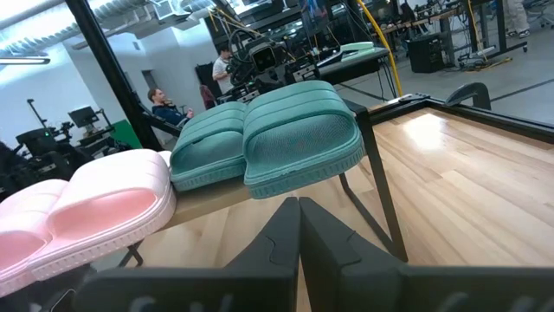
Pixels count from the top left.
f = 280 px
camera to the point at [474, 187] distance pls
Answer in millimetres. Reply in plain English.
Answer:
The point at [474, 187] sits 381 mm from the camera.
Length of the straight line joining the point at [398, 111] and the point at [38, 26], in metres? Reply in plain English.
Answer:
In the real scene, the point at [398, 111] and the point at [38, 26] are separated by 5.384 m, point to point.
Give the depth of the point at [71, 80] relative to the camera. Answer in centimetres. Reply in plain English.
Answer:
The distance between the lens and the point at [71, 80] is 503.8 cm.
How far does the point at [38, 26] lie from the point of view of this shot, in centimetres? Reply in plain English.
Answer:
Seen from the camera, the point at [38, 26] lies at a depth of 410.4 cm.
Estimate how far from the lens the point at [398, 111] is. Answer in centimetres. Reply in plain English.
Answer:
The z-distance from the camera to the point at [398, 111] is 76.2 cm.
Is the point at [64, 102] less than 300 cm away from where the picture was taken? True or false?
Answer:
false
